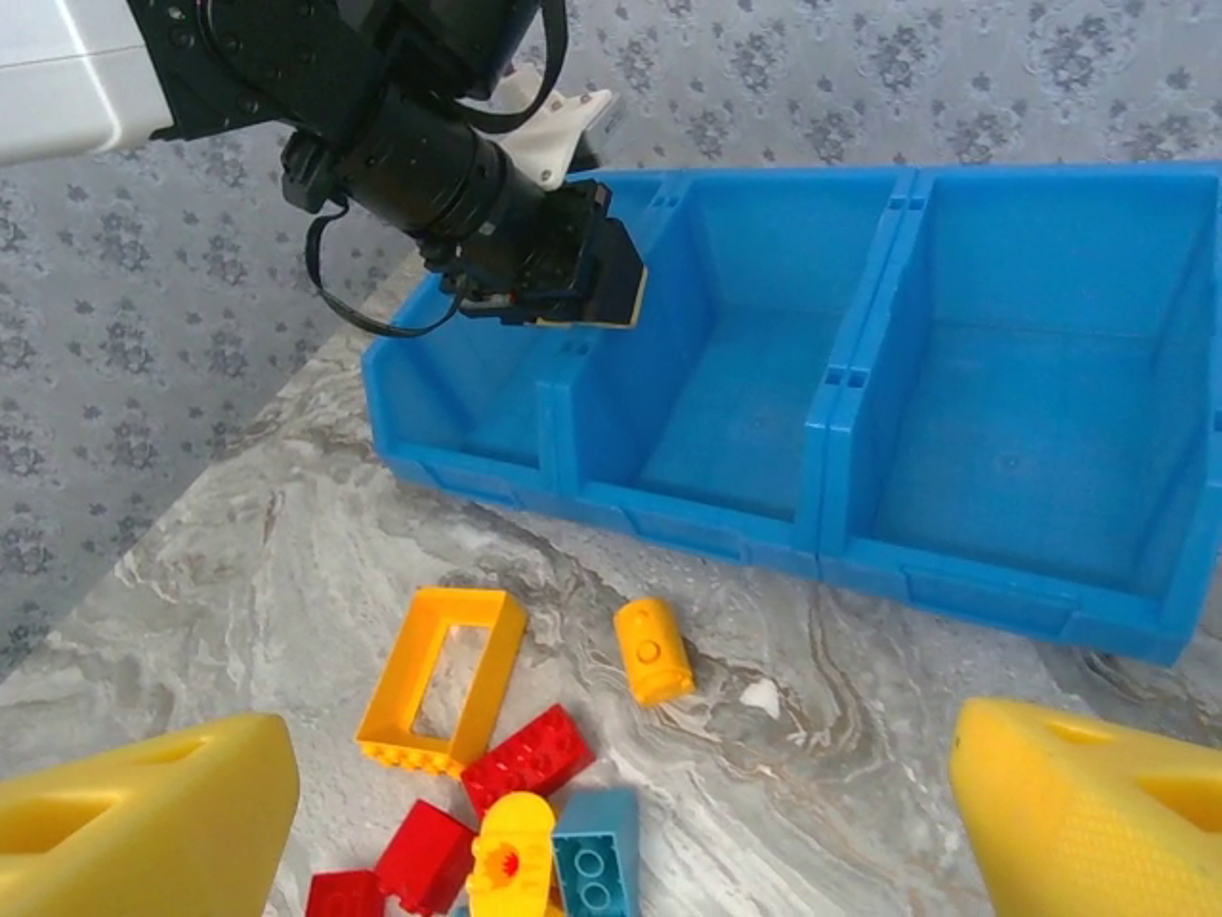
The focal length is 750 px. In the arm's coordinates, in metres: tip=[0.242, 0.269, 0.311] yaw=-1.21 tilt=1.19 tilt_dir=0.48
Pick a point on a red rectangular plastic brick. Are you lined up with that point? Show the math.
Red rectangular plastic brick: pixel (545, 753)
Spot straight below the gripper: below the picture
Offset right in the picture ≈ -0.125 m
Offset up in the picture ≈ 0.108 m
Picture right, in the arm's axes = (cos(yaw), sin(yaw)) = (cos(-1.21), sin(-1.21)) = (0.353, -0.936)
Picture up, in the arm's axes = (-sin(yaw), cos(yaw)) = (0.936, 0.353)
Move = offset right × picture right + offset up × picture up = -0.125 × (0.353, -0.936) + 0.108 × (0.936, 0.353) = (0.057, 0.155) m
Target = tip + move = (0.242, 0.269) + (0.057, 0.155) = (0.299, 0.424) m
Length of the move = √(0.057² + 0.155²) = 0.165 m
Lined up (within 0.02 m)? 0.165 ≥ 0.02, so no
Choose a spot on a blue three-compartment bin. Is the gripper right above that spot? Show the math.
Blue three-compartment bin: pixel (923, 386)
Spot straight below the gripper: below the picture
Offset right in the picture ≈ 0.118 m
Offset up in the picture ≈ 0.309 m
Picture right, in the arm's axes = (cos(yaw), sin(yaw)) = (cos(-1.21), sin(-1.21)) = (0.353, -0.936)
Picture up, in the arm's axes = (-sin(yaw), cos(yaw)) = (0.936, 0.353)
Move = offset right × picture right + offset up × picture up = 0.118 × (0.353, -0.936) + 0.309 × (0.936, 0.353) = (0.331, -0.001) m
Target = tip + move = (0.242, 0.269) + (0.331, -0.001) = (0.573, 0.268) m
Length of the move = √(0.331² + (-0.001)²) = 0.331 m
Lined up (within 0.02 m)? 0.331 ≥ 0.02, so no
